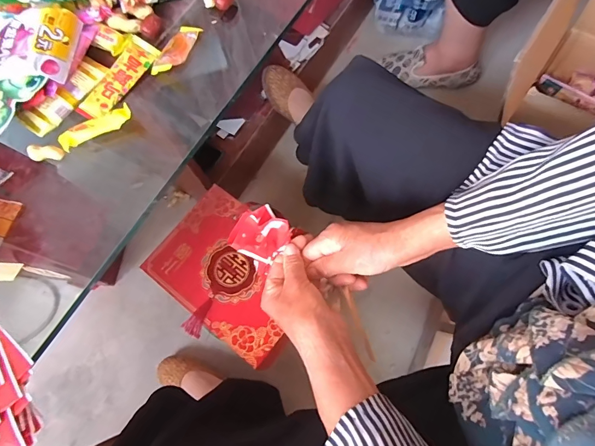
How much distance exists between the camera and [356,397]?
0.309 meters

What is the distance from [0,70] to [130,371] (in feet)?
1.945

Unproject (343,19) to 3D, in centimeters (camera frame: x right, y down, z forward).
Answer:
(12.9, -57.0, 104.4)

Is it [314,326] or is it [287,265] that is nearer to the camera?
[314,326]

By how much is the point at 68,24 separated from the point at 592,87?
2.857 feet

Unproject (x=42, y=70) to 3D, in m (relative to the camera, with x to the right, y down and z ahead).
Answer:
(-0.258, -0.155, 0.378)

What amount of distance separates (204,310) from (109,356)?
0.340 m

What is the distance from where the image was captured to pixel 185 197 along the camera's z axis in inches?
35.34

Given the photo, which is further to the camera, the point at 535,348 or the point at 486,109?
the point at 486,109

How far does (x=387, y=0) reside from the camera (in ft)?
3.083

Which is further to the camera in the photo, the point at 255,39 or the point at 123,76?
the point at 255,39

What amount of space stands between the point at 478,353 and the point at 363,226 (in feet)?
0.512

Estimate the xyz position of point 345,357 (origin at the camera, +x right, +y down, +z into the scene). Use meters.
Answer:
(0.044, 0.121, 0.336)

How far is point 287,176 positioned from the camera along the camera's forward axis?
88.1 cm

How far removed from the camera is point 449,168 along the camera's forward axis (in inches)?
14.51

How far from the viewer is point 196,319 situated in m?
0.588

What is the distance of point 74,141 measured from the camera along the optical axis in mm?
390

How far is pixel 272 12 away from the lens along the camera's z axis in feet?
2.698

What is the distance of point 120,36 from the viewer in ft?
1.398

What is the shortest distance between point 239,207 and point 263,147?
282 mm

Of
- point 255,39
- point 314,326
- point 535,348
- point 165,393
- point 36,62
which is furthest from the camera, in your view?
point 255,39

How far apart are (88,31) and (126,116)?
0.125 metres

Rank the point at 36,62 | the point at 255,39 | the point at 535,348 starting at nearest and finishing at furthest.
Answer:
1. the point at 535,348
2. the point at 36,62
3. the point at 255,39
